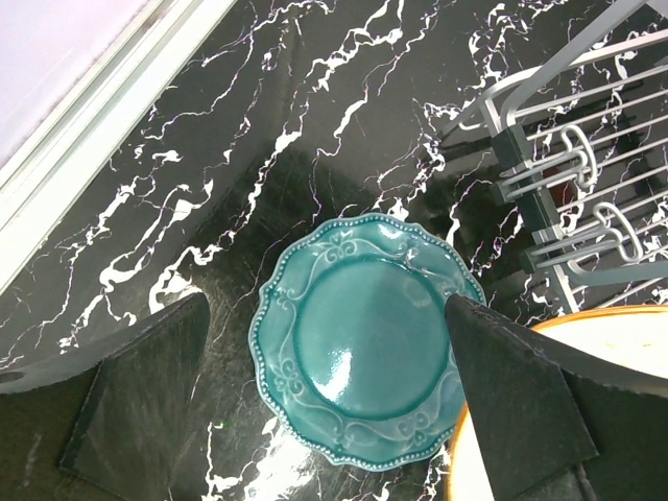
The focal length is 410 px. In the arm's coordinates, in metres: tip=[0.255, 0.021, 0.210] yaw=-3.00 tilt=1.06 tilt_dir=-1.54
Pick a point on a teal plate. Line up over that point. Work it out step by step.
Teal plate: at (349, 338)
Going straight down, the gripper lands at: (286, 319)
Gap right in the picture ≈ 0.055 m
Gap up in the picture ≈ -0.015 m
Picture right, in the arm's axes = (cos(yaw), sin(yaw)) = (cos(-3.00), sin(-3.00)) = (-0.990, -0.141)
Picture up, in the arm's axes = (-sin(yaw), cos(yaw)) = (0.141, -0.990)
Move = gap right × picture right + gap up × picture up = 0.055 × (-0.990, -0.141) + (-0.015) × (0.141, -0.990) = (-0.057, 0.007) m
Target = tip + move = (0.255, 0.021) + (-0.057, 0.007) = (0.198, 0.028) m
Distance to move = √((-0.057)² + 0.007²) = 0.057 m
Lined up already (within 0.02 m)? 0.057 ≥ 0.02, so no
